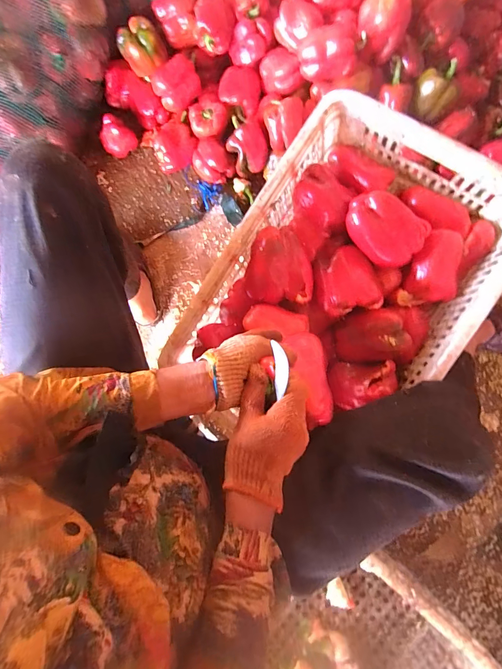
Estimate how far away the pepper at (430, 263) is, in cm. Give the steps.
Endpoints: (433, 229), (433, 303)
True span ≈ 12.0 cm
Span in the image = 303 − 229 = 74 px
Focal length ≈ 360 px
Depth = focal length × true span ÷ span in the image = 360 × 12.0 ÷ 74 = 58.4 cm
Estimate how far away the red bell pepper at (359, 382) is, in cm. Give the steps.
Endpoints: (329, 385), (398, 385)
True span ≈ 10.9 cm
Span in the image = 398 − 329 = 69 px
Depth = focal length × true span ÷ span in the image = 360 × 10.9 ÷ 69 = 56.9 cm
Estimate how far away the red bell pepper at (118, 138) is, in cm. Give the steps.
Endpoints: (102, 116), (135, 150)
True span ≈ 11.8 cm
Span in the image = √((135 − 102)² + (150 − 116)²) = 47 px
Depth = focal length × true span ÷ span in the image = 360 × 11.8 ÷ 47 = 90.4 cm
